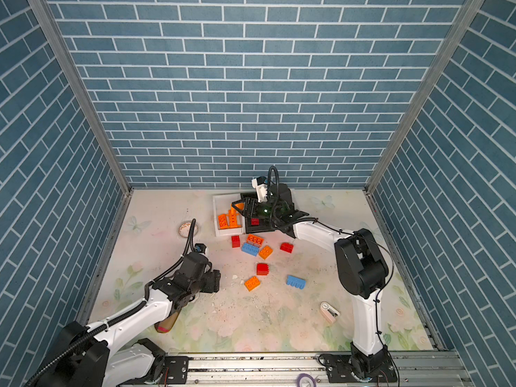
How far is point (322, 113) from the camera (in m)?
0.972
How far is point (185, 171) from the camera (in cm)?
119.9
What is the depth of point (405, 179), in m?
1.018
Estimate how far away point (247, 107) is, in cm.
95.5
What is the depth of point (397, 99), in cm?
93.9
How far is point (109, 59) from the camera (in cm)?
82.9
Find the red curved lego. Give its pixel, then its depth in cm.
(284, 246), 100.5 cm
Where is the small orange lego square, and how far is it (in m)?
(266, 252), 0.993 m
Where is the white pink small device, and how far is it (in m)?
(329, 311), 0.848 m
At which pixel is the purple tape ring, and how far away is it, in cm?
(306, 385), 73.0 cm
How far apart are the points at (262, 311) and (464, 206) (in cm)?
69.3
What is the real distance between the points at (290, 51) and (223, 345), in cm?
95.0
